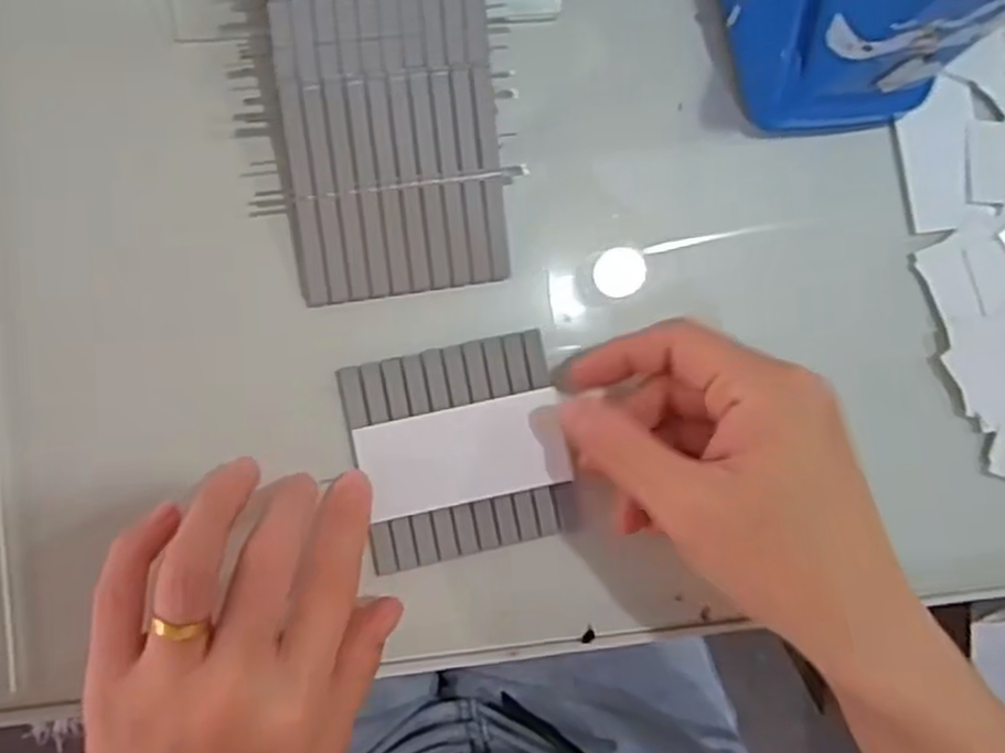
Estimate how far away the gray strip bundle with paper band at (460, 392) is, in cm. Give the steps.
Edge pixels: (345, 424), (550, 379)
True size ≈ 7.9 cm
Size in the image = √((550 - 345)² + (424 - 379)²) = 210 px
Focal length ≈ 860 px
Distance = focal length · true size / size in the image = 860 · 7.9 / 210 = 32.4 cm
